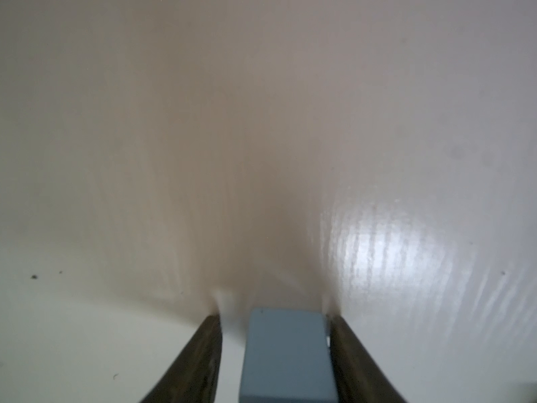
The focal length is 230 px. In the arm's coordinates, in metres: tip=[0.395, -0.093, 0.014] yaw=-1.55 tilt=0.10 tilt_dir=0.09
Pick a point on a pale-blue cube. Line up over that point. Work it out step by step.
Pale-blue cube: at (288, 356)
Spot straight below the gripper: (274, 324)
Gap right in the image ≈ 0.004 m
Gap up in the image ≈ 0.009 m (as if seen from straight overhead; perspective puts the point's pixel below the landing spot)
Image right, in the arm's axes = (cos(yaw), sin(yaw)) = (cos(-1.55), sin(-1.55)) = (0.021, -1.000)
Image up, in the arm's axes = (-sin(yaw), cos(yaw)) = (1.000, 0.021)
Move = gap right × image right + gap up × image up = 0.004 × (0.021, -1.000) + 0.009 × (1.000, 0.021) = (0.009, -0.004) m
New position = tip + move = (0.395, -0.093) + (0.009, -0.004) = (0.404, -0.097) m
Length of the move = √(0.009² + (-0.004)²) = 0.010 m
Lined up already (within 0.02 m)? 0.010 < 0.02, so yes
